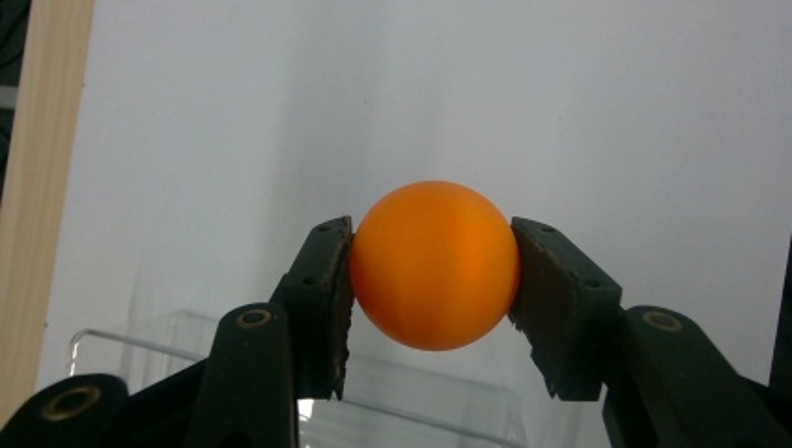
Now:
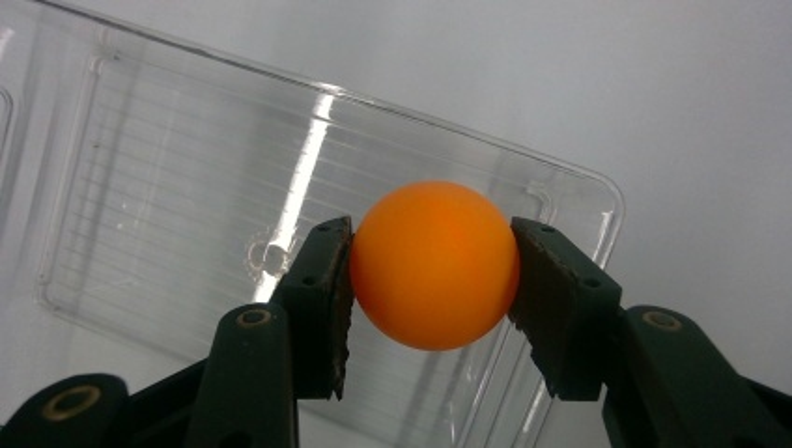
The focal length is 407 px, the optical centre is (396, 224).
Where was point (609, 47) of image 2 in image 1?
hidden
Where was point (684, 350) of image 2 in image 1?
on the gripper
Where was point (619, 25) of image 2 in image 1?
hidden
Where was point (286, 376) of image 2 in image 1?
on the gripper
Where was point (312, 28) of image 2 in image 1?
hidden
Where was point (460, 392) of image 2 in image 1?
out of view
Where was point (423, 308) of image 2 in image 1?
moved
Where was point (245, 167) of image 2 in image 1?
hidden
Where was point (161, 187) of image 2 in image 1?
hidden
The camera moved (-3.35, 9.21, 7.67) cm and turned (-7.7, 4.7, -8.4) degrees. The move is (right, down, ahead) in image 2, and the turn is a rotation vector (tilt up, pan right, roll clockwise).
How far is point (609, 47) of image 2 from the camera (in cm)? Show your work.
In image 1: hidden, so can't triangulate
Depth ≈ 18.9 cm
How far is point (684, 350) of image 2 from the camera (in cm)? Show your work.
In image 1: it moves with the camera, so can't triangulate
Depth ≈ 5.9 cm
